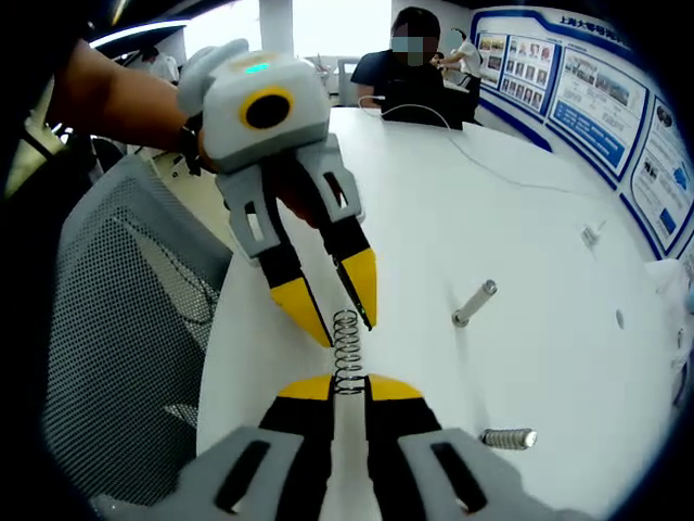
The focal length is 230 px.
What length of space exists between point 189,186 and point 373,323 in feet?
7.682

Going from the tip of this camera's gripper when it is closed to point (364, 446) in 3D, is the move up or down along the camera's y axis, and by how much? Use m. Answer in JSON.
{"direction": "down", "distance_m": 0.068}

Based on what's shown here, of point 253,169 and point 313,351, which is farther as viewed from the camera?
point 313,351

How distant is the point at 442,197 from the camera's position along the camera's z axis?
29.7cm

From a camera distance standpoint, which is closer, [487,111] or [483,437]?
[483,437]

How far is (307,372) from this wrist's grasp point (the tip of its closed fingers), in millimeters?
57

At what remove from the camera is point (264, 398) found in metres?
0.148

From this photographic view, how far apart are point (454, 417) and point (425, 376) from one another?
4.5 cm

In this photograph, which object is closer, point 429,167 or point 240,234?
point 240,234

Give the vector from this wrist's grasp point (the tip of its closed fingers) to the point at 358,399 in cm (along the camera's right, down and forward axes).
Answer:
(0.1, 3.7, 2.6)

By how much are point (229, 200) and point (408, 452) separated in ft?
0.486

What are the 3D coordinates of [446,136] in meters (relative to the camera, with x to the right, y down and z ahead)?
(0.232, -0.322, 0.457)

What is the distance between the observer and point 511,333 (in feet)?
0.585

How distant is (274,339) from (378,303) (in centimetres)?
9.6

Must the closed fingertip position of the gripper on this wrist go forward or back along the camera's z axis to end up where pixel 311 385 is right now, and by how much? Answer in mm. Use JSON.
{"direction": "back", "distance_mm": 38}

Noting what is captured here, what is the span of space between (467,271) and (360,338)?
13.4cm

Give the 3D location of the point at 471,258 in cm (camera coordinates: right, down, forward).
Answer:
(13.5, -1.0, 23.2)

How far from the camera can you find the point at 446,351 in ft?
0.567

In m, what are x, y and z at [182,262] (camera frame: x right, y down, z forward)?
(-0.174, -0.006, 0.190)

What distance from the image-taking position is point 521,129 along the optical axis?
1.961 m

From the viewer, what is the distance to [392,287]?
0.210 m

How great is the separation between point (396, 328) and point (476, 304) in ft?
0.228

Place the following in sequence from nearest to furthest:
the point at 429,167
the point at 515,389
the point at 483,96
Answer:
the point at 515,389 < the point at 429,167 < the point at 483,96

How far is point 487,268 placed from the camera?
224mm

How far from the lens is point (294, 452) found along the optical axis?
4.5 centimetres

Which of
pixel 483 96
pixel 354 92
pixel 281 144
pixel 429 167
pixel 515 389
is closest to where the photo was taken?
pixel 281 144

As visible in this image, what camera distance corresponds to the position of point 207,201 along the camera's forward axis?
1511mm
